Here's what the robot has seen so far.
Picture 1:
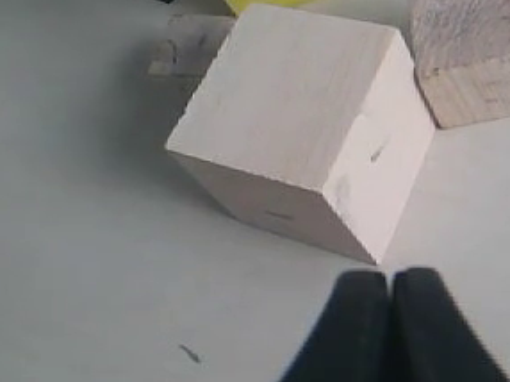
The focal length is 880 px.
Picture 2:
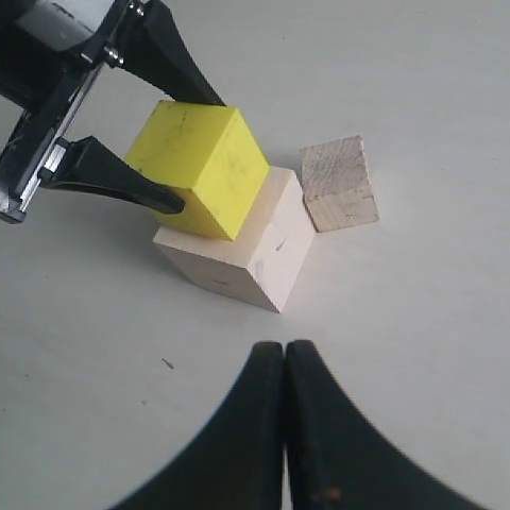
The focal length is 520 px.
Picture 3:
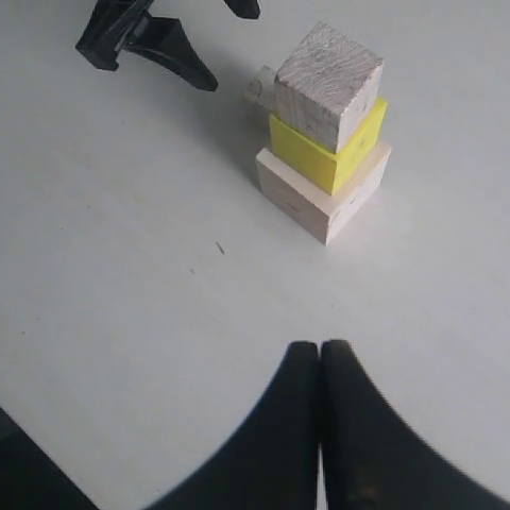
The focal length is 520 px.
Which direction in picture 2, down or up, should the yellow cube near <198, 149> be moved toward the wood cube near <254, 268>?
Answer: Down
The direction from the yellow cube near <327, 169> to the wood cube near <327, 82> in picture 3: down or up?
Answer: Up
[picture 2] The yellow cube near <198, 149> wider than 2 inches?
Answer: Yes
